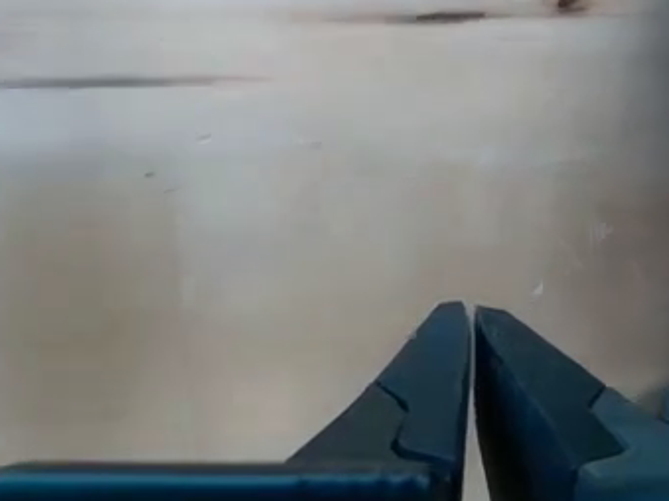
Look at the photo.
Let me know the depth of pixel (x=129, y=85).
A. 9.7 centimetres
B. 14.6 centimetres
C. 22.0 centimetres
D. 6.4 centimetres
A.
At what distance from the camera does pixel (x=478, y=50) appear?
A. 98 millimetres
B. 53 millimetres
A.
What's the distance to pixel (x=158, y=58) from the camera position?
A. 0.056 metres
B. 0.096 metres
B.
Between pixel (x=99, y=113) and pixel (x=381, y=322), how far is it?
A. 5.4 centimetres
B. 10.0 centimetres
A.
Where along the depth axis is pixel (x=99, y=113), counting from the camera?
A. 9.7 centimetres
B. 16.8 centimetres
A.
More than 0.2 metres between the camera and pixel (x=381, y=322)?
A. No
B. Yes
A.
